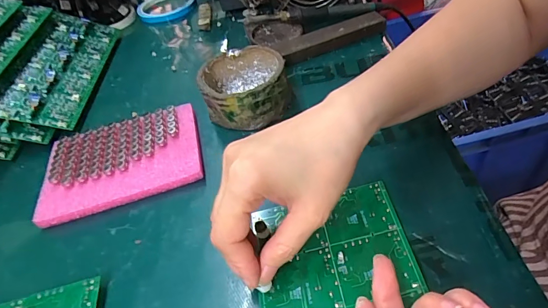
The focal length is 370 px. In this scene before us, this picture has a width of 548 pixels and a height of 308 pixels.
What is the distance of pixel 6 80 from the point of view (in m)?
0.443

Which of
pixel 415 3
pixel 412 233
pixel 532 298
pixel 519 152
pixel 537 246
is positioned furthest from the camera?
pixel 415 3

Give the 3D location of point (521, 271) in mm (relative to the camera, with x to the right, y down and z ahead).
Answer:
(166, 79, 228)

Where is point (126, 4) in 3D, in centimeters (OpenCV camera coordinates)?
(-22.6, -23.1, 61.6)

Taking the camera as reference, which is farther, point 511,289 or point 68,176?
point 68,176

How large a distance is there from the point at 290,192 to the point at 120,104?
31.2 cm

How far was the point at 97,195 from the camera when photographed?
1.129ft

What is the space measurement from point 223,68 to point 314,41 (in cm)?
11.6

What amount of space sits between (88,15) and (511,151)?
0.855 metres

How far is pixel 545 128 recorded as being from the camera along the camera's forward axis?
28.83 inches

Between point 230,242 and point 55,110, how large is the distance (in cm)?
32.0

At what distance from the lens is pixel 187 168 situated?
0.346 meters

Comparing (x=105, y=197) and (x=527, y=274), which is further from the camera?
(x=105, y=197)

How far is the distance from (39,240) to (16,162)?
127 millimetres

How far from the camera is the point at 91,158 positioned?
1.231 ft

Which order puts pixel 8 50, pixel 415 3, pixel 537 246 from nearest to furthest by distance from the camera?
pixel 537 246
pixel 8 50
pixel 415 3

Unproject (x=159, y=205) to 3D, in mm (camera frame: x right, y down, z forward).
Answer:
(-99, 46, 336)

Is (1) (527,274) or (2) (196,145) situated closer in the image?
(1) (527,274)

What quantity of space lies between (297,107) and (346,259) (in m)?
0.199

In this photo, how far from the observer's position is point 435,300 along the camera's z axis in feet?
0.602

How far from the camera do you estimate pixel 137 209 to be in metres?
0.339

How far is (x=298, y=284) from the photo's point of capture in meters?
0.249

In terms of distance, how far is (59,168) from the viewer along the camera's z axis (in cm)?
37.2
